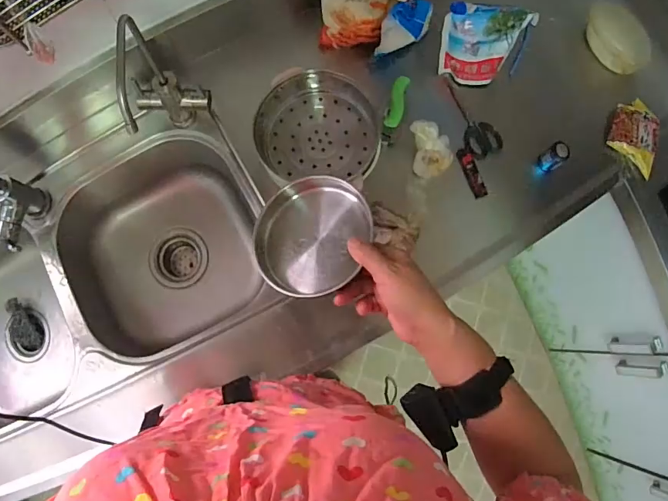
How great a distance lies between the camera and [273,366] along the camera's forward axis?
99.0 cm

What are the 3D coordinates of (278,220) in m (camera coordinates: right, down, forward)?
(-0.061, -0.033, 0.522)

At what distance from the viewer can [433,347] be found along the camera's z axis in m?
0.42

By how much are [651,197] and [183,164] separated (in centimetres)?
87.2

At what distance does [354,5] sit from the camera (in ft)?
2.11

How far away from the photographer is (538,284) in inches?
47.81

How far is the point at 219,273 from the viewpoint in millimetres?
825

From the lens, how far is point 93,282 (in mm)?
749

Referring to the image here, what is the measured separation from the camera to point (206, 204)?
83.9cm

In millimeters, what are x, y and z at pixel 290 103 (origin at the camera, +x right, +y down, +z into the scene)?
(-59, -214, 669)

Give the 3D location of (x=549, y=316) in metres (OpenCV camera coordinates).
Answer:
(0.605, 0.177, 1.216)

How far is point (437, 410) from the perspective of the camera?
16.59 inches

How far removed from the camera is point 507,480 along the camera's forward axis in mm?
379

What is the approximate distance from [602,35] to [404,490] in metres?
0.87
